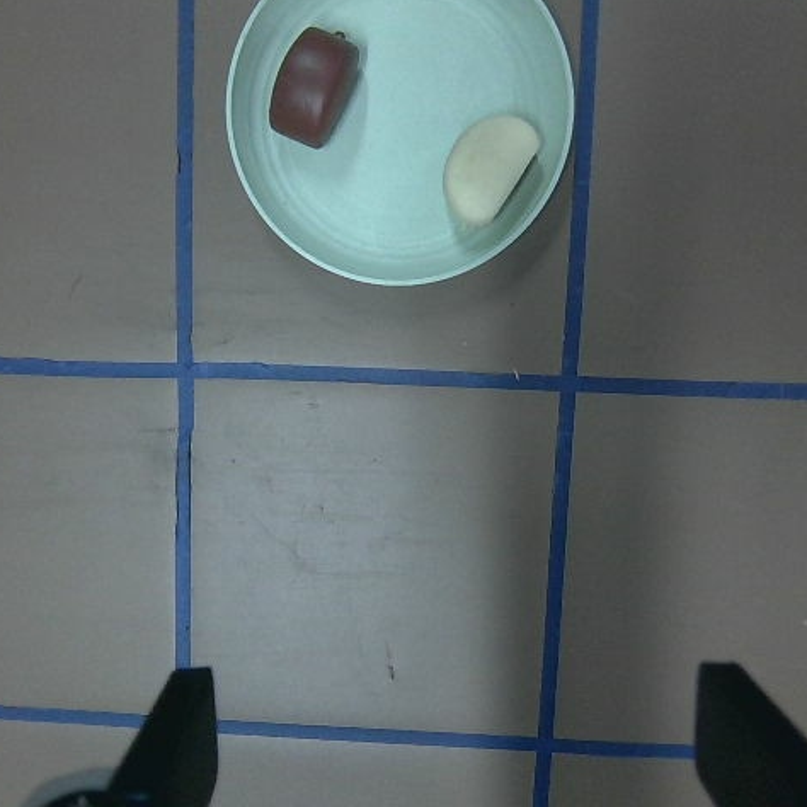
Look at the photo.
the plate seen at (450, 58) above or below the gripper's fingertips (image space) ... Above.
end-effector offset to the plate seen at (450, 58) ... Right 0.9 inches; up 8.9 inches; forward 13.0 inches.
